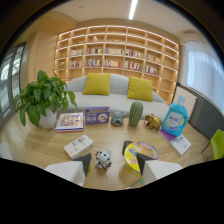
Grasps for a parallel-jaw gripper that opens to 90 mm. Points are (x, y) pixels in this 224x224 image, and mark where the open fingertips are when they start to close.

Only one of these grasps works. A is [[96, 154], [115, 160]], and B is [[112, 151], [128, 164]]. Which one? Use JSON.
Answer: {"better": "A", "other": "slips"}

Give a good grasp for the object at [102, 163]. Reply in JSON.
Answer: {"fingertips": [[98, 149], [114, 163]]}

